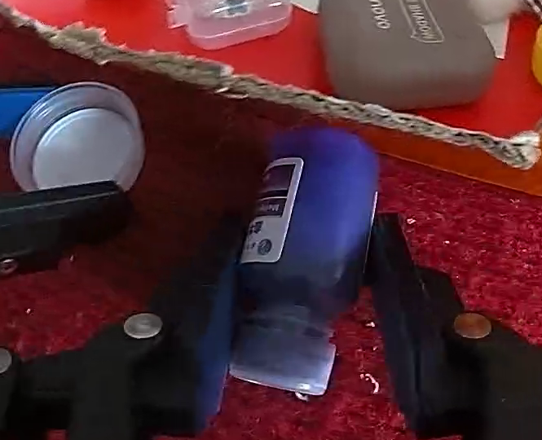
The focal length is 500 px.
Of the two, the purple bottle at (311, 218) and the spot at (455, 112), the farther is the spot at (455, 112).
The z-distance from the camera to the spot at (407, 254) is 0.10 m.
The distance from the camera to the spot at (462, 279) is 0.12 m.
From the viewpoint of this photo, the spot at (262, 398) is 0.11 m away.
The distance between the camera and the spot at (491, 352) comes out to 0.07 m.
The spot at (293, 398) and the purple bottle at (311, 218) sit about 0.04 m from each other.
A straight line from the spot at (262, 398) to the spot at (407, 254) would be 0.05 m long.
